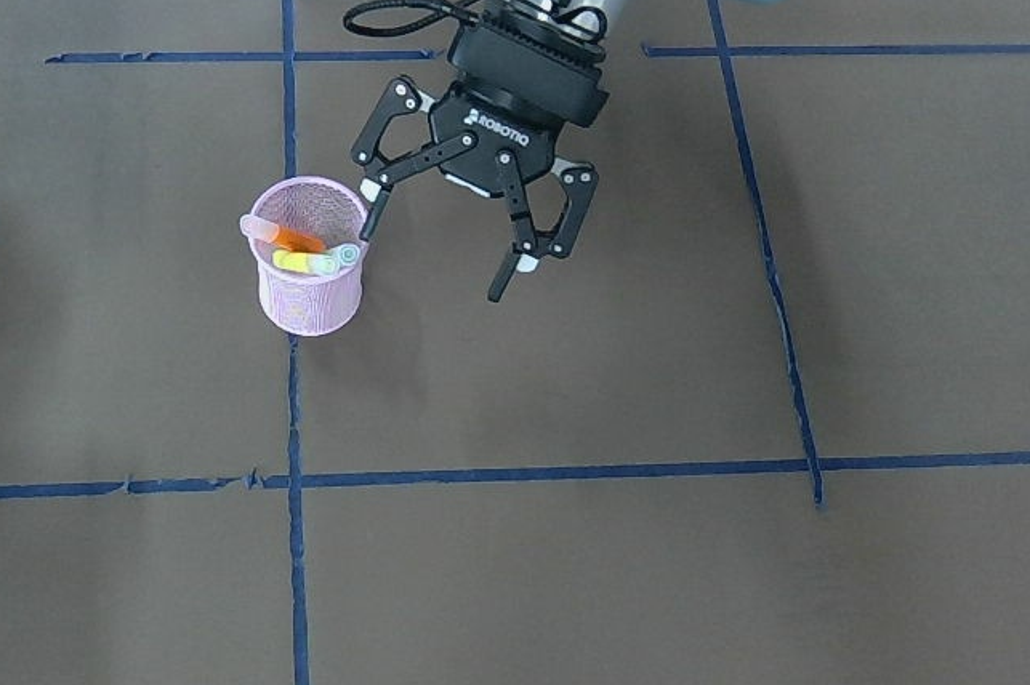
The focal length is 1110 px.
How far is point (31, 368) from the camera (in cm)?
86.5
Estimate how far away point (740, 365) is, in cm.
88.8
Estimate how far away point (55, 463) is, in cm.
83.3
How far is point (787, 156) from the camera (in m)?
0.97
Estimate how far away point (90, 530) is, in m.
0.81
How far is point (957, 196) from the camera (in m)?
0.97
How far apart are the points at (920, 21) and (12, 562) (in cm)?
94.2
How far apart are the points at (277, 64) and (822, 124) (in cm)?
49.2
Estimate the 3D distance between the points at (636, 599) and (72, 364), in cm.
46.5
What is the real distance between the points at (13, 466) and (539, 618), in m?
0.41
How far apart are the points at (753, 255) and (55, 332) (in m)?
0.58
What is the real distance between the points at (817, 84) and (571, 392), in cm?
39.7
